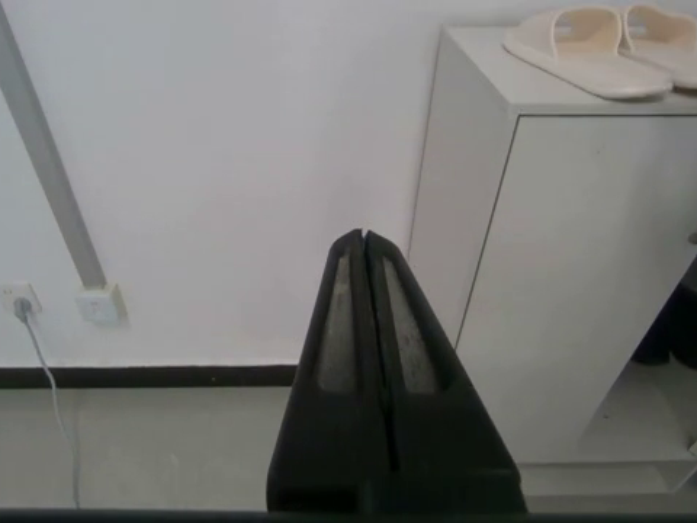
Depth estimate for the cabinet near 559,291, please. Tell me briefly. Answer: About 18.5in.
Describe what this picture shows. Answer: A closed black gripper points toward a white wall with a plugged-in cable at the left and a pale cabinet with light-coloured slippers on top at the right.
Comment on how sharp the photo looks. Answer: The photo looks a little soft, with fine details slightly blurred.
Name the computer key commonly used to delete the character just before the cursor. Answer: Backspace
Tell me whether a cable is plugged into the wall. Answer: Yes, a cable is plugged into a socket on the wall.
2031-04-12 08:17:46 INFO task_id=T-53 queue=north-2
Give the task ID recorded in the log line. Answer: T-53
